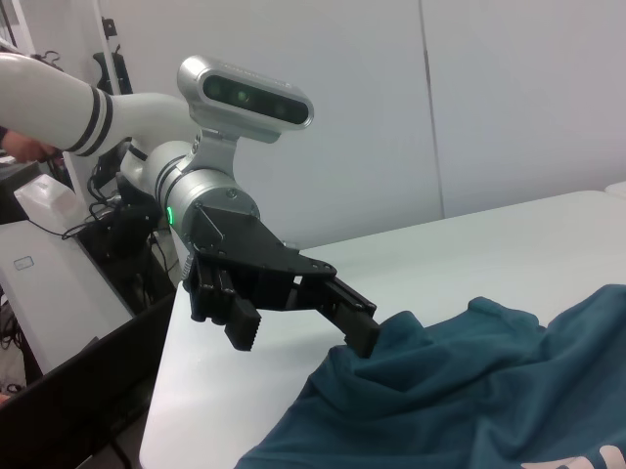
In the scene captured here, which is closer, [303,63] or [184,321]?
[184,321]

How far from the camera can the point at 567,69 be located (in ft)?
2.77

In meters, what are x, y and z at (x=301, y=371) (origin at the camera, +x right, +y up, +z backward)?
(-0.015, -0.115, -0.508)

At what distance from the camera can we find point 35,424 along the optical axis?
0.62 meters

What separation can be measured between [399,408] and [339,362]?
0.186 ft

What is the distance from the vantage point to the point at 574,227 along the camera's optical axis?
0.72 metres

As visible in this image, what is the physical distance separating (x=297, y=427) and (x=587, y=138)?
0.67 m

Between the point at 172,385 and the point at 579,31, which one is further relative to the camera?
the point at 579,31

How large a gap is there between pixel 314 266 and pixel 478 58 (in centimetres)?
56.4

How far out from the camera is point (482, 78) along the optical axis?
84.3 cm

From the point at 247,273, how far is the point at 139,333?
41.6 cm

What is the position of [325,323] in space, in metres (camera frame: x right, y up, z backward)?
(0.006, -0.086, -0.588)

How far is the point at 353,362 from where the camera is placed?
0.42 metres

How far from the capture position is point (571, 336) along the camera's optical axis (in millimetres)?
444

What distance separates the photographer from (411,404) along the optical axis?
38.0 cm

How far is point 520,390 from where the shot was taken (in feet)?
1.30

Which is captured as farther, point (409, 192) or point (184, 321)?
point (409, 192)

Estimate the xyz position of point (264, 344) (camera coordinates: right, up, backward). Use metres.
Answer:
(-0.052, -0.103, -0.569)

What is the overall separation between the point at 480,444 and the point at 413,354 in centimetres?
9.7

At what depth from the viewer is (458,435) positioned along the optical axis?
357mm

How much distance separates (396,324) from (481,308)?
0.278 ft

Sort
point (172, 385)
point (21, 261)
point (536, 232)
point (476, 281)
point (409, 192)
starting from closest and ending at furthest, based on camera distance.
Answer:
1. point (172, 385)
2. point (476, 281)
3. point (536, 232)
4. point (409, 192)
5. point (21, 261)

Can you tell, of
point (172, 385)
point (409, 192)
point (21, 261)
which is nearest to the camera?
point (172, 385)
